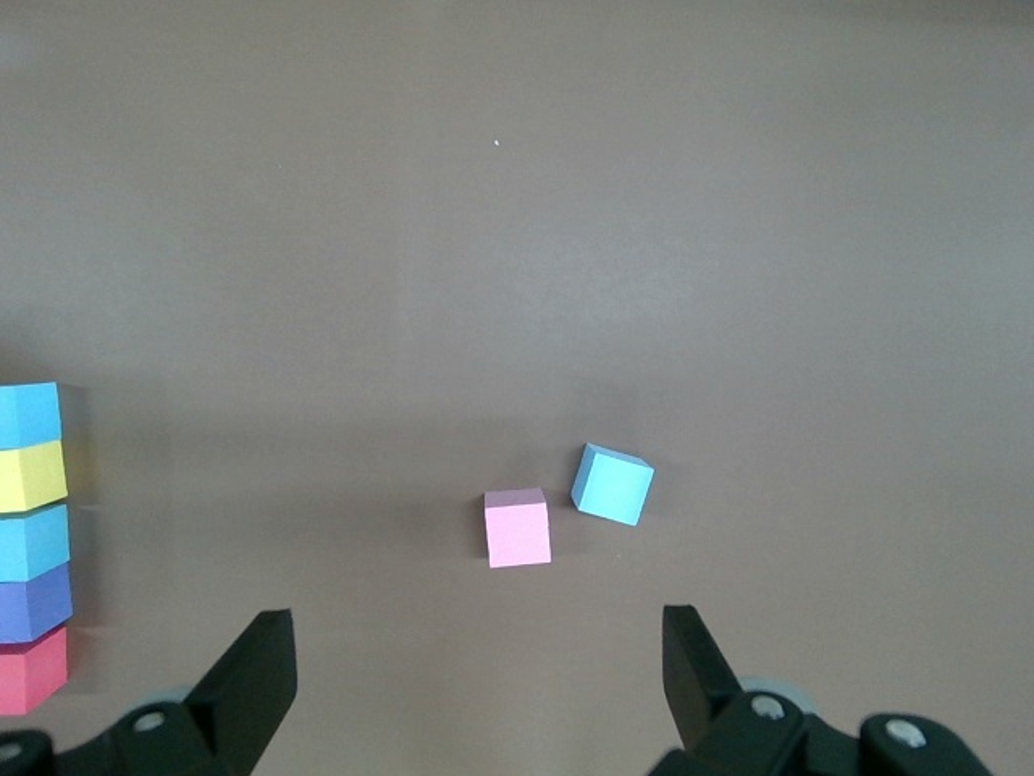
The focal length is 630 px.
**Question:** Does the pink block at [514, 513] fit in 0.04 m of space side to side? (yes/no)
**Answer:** No.

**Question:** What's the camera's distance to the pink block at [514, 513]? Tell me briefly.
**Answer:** Estimated at 0.605 m.

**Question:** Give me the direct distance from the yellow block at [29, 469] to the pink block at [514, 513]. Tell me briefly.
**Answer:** I'd say 0.469 m.

